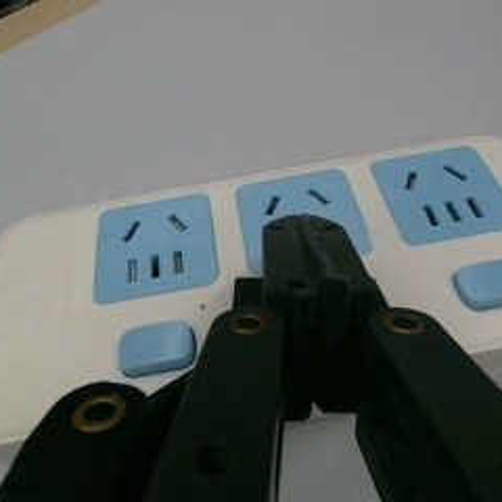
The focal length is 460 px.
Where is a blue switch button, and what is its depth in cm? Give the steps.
Location: (494, 285)
Opposite edges: (489, 263), (498, 306)
Apparent size = √((498 - 489)² + (306 - 263)²) = 44 px
Actual size ≈ 1.1 cm
Depth = focal length · actual size / apparent size = 460 · 1.1 / 44 = 11.5 cm
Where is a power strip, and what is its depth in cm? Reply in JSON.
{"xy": [44, 314], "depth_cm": 12.0}
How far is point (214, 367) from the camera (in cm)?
6.6
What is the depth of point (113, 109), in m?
0.22
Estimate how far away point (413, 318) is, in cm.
7.7
